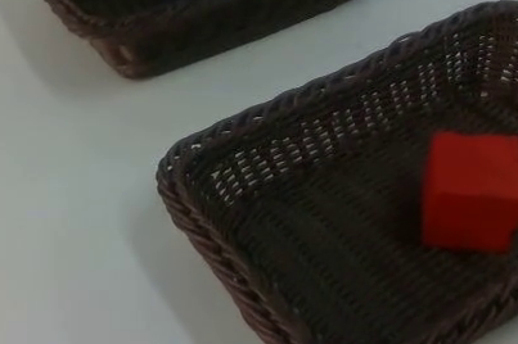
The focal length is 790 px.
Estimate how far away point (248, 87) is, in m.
0.593
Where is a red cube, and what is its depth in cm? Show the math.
Pixel: (473, 180)
Opposite edges: (472, 249), (478, 135)
Size in the image = sqrt((478 - 472)^2 + (249 - 135)^2) = 114 px
Actual size ≈ 6.7 cm
Distance from the camera = focal length * actual size / size in the image = 790 * 6.7 / 114 = 46.4 cm
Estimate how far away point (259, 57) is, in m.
0.616
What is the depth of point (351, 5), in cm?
65.3
